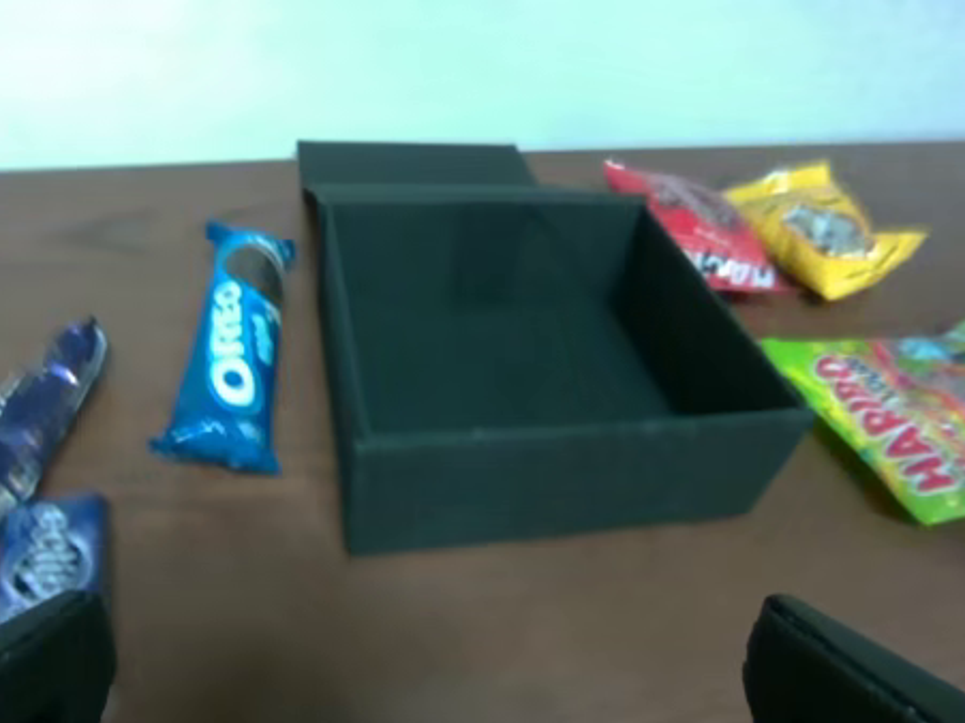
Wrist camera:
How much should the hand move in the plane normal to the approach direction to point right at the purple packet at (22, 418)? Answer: Left: 185 mm and down: 81 mm
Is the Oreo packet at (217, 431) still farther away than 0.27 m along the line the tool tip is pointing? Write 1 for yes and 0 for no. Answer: 0
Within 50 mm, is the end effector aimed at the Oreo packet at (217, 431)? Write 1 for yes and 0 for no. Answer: 0
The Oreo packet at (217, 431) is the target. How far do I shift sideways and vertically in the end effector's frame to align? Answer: Left: 94 mm and down: 84 mm
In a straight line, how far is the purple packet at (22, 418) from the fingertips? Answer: Around 290 mm
